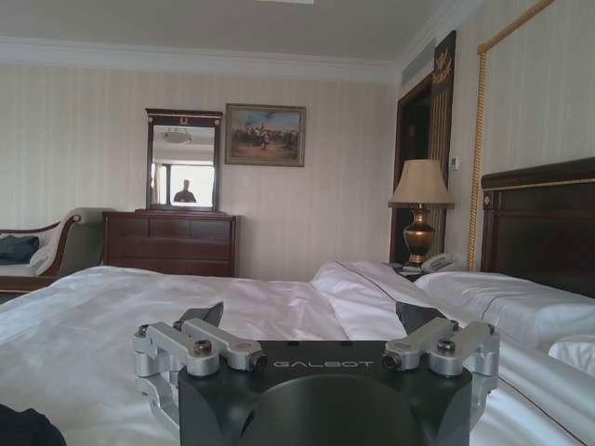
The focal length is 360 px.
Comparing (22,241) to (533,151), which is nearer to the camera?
(533,151)

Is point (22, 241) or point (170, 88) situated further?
point (170, 88)

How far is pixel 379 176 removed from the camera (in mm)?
3730

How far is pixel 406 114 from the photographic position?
351.7cm

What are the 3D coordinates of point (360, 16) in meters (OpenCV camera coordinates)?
(0.524, -1.638, 2.823)

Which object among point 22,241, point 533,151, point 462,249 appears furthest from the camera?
point 22,241

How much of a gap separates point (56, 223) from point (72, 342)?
327.8 cm

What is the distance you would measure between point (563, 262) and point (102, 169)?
12.200ft

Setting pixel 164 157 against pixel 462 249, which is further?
pixel 164 157

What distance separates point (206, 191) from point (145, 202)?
61.1 cm

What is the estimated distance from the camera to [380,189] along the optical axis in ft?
12.259

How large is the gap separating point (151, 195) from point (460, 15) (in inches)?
117.83

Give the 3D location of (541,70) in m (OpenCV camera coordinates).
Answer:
(1.155, -0.724, 1.676)

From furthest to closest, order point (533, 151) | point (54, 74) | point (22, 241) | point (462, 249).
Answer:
point (54, 74), point (22, 241), point (462, 249), point (533, 151)

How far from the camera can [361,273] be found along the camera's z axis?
1.395m

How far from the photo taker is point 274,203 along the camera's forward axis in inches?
145.07

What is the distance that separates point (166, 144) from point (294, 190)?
132.9 centimetres

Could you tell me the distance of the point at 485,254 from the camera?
6.382 ft

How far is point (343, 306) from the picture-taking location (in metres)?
1.132

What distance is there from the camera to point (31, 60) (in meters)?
3.485

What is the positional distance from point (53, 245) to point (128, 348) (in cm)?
263.6

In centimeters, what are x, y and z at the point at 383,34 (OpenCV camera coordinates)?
(77.9, -164.7, 311.7)

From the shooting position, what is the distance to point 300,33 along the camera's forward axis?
3142 mm
